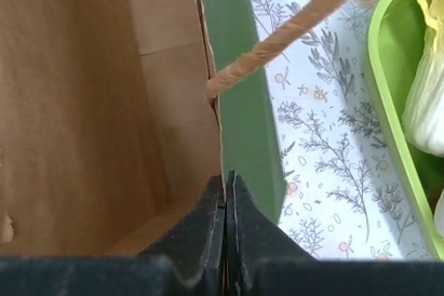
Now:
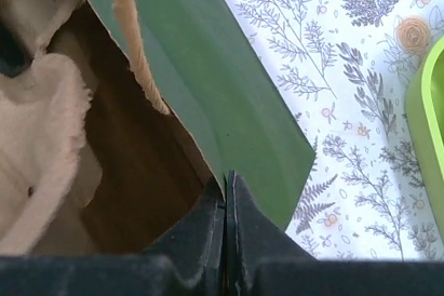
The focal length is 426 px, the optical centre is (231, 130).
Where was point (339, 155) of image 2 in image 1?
[296, 121]
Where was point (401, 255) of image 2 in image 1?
[366, 219]
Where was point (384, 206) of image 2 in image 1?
[345, 170]
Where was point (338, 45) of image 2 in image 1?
[288, 6]
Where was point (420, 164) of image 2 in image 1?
[381, 124]
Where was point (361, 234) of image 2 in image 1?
[323, 201]
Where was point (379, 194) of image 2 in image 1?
[340, 159]
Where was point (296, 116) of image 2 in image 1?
hidden
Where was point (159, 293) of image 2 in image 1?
on the gripper
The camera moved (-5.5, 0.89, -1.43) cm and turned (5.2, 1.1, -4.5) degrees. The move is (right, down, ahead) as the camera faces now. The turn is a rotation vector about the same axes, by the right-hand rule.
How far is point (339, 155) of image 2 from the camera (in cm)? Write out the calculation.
Same point in image 1: (296, 121)
Lens distortion: small
Corrected for the turn = (296, 121) rotated by (-5.2, -1.1, 4.5) degrees = (287, 164)
Shift in x = 287 - 339 = -52 px
Pixels from centre = 287 - 231 = 56 px
Depth = (focal length * move right - pixels from centre * move ahead) / shift = (426 * (-5.5) - 56 * (-1.43)) / (-52) = (-2343 - (-80.08)) / (-52) = -2262.92 / (-52) = 43.5 cm
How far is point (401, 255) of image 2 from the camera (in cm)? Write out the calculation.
Same point in image 1: (366, 219)
Lens distortion: small
Corrected for the turn = (366, 219) rotated by (-5.2, -1.1, 4.5) degrees = (351, 270)
Shift in x = 351 - 401 = -50 px
Pixels from centre = 351 - 231 = 120 px
Depth = (focal length * move right - pixels from centre * move ahead) / shift = (426 * (-5.5) - 120 * (-1.43)) / (-50) = (-2343 - (-171.6)) / (-50) = -2171.4 / (-50) = 43.4 cm
